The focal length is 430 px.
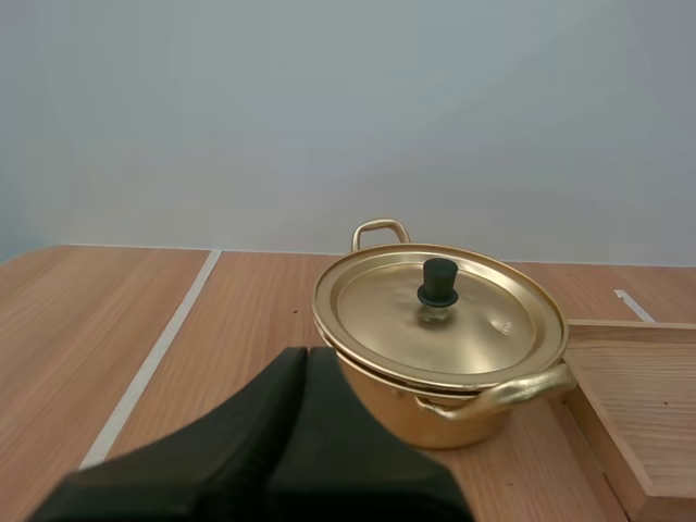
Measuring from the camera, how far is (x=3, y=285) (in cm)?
41.9

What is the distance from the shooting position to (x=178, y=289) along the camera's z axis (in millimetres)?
426

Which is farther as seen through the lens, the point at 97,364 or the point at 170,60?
the point at 170,60

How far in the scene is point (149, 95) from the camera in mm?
420

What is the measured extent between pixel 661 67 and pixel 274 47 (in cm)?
37.4

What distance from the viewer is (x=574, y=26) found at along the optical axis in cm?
39.1

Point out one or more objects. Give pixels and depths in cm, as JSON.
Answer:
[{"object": "knob", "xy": [439, 282], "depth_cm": 27.7}, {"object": "table", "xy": [110, 325], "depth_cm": 37.1}, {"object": "pot", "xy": [435, 409], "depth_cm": 23.1}]

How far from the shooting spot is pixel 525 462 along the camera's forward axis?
0.267 m

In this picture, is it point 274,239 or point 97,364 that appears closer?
point 97,364

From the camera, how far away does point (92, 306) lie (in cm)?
39.6

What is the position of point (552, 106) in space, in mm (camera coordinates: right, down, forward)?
(201, -150, 425)

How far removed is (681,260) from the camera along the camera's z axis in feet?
1.670

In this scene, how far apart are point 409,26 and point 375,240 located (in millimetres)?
224

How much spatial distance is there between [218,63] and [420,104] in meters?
0.201

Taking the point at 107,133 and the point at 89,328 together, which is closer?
the point at 89,328

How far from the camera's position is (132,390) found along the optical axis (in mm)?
306

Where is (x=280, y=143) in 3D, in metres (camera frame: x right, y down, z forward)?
(-0.077, -0.117, 0.443)

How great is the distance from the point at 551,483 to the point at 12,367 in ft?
1.283
